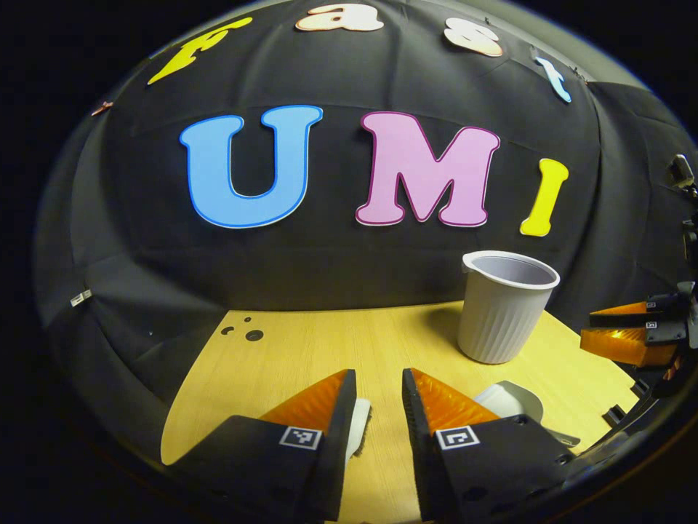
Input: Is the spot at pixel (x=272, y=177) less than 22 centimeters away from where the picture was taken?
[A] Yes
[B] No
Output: [B]
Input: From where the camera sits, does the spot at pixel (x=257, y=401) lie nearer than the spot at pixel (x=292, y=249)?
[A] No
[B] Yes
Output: [B]
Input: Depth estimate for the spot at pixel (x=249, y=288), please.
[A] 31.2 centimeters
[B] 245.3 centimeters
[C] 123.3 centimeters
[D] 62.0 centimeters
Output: [D]
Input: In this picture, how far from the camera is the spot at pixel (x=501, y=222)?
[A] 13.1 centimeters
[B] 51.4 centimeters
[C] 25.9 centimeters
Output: [B]
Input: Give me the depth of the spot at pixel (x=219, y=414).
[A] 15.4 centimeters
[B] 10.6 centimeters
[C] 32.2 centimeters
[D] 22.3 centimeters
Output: [C]
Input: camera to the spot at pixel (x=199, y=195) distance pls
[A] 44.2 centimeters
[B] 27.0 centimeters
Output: [A]
